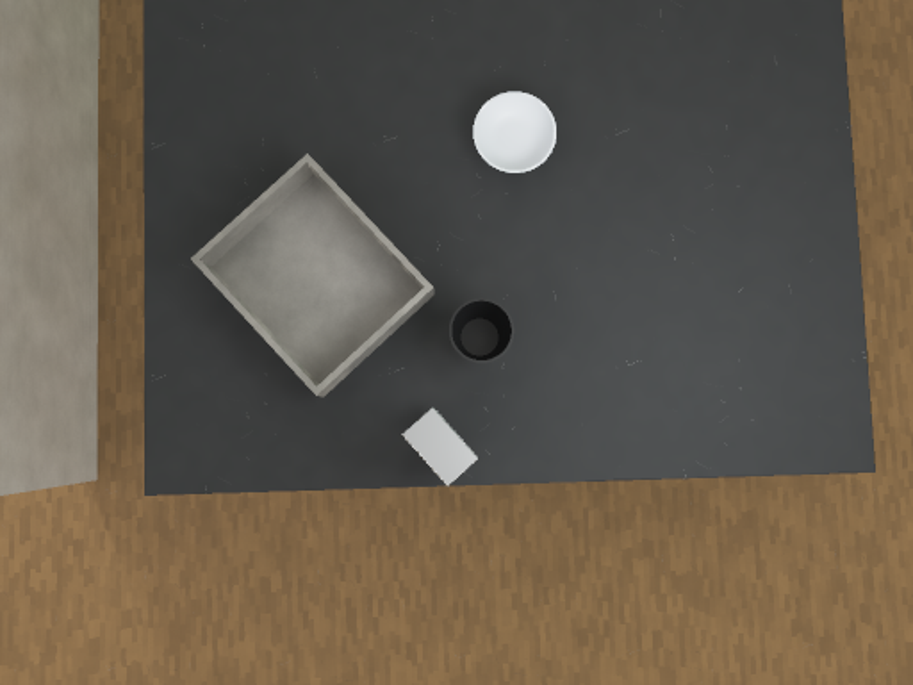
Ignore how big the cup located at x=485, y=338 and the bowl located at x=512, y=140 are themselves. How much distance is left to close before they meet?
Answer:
17.1 cm.
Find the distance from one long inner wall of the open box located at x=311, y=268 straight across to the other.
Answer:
17.1 cm.
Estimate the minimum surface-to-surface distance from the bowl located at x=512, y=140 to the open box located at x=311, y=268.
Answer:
15.5 cm.
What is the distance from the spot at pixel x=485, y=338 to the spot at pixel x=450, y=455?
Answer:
21.4 cm.
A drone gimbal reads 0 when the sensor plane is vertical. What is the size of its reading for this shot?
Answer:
85°.
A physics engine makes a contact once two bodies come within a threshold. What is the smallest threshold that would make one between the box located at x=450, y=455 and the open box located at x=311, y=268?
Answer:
10.4 cm.
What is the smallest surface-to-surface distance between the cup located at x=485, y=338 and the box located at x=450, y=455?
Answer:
6.6 cm.
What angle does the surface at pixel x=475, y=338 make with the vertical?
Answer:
89°.
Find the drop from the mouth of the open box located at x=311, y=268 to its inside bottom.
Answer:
5.2 cm.
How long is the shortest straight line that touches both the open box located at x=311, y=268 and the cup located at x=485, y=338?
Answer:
4.3 cm.
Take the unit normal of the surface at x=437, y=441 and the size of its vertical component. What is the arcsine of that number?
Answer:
90°.
